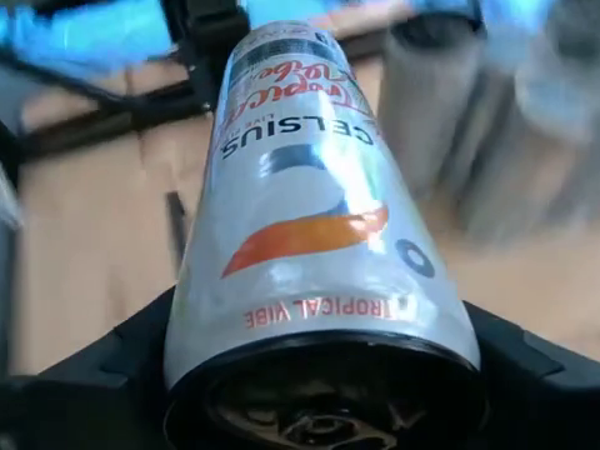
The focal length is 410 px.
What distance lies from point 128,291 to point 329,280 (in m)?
0.489

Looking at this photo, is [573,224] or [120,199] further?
[120,199]

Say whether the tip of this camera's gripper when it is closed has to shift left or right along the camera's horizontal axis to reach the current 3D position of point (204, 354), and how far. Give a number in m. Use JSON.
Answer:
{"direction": "left", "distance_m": 0.019}

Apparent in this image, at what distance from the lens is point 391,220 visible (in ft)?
0.256

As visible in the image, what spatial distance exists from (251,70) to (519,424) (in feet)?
0.359

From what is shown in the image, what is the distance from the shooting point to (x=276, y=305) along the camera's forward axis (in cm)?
6.2

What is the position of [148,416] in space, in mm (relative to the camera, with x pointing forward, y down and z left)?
(66, 32, 25)

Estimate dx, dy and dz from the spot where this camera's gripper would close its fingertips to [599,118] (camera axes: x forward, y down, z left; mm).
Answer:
(122, -77, -160)

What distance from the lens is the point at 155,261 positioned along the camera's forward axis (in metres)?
0.517

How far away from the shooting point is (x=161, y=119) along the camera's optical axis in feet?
2.130

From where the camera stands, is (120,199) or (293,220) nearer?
(293,220)

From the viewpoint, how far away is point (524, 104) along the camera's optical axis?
0.240m

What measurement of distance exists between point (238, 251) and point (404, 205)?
0.118 feet

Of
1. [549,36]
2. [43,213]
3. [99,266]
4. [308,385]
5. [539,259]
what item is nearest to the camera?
[308,385]

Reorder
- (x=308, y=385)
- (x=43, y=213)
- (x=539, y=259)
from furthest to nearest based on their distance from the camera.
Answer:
(x=43, y=213) → (x=539, y=259) → (x=308, y=385)

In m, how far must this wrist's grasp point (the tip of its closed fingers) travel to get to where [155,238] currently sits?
0.473

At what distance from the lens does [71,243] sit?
1.773ft

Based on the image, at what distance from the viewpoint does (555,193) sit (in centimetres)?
28.2

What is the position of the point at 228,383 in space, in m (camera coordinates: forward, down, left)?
(0.062, 0.025, 0.011)

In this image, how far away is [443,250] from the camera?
0.341 metres

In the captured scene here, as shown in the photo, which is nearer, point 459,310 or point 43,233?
point 459,310

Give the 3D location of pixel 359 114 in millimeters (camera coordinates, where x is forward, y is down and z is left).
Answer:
(106, -28, -15)

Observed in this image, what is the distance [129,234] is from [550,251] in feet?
1.581

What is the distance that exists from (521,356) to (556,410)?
0.010 metres

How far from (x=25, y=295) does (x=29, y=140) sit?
0.271 meters

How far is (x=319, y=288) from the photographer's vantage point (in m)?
0.064

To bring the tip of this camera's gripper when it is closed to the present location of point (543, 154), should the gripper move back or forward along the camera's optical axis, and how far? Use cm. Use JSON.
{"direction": "forward", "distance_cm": 14.0}
